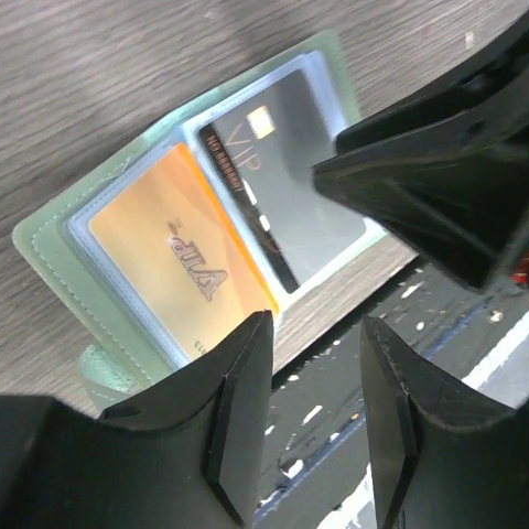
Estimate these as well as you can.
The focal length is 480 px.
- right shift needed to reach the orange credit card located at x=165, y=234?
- No
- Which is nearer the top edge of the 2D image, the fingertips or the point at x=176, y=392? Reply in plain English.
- The fingertips are nearer the top of the 2D image than the point at x=176, y=392.
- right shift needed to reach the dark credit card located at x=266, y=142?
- No
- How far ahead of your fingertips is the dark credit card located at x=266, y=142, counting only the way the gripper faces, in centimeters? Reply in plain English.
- Only counting the approach direction, the dark credit card located at x=266, y=142 is forward of the fingertip plane by 8.4 cm.
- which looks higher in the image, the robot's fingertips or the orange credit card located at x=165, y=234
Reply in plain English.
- In the image, the orange credit card located at x=165, y=234 appears higher than the robot's fingertips.
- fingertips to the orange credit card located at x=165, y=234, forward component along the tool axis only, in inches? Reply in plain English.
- Looking down the gripper's axis, the fingertips are behind the orange credit card located at x=165, y=234 by 1.7 in.
